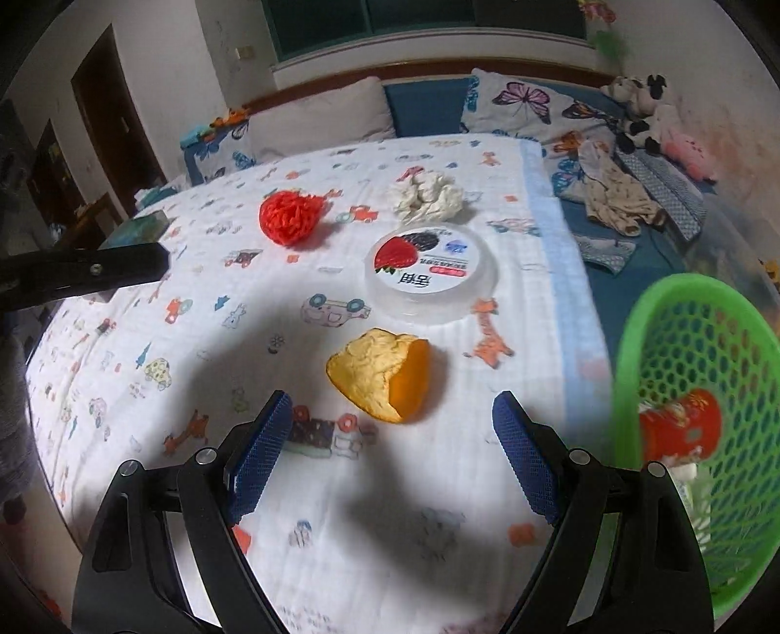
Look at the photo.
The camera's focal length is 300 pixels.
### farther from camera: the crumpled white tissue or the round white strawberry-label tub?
crumpled white tissue

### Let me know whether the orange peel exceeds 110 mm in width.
No

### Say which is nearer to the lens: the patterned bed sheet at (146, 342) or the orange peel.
orange peel

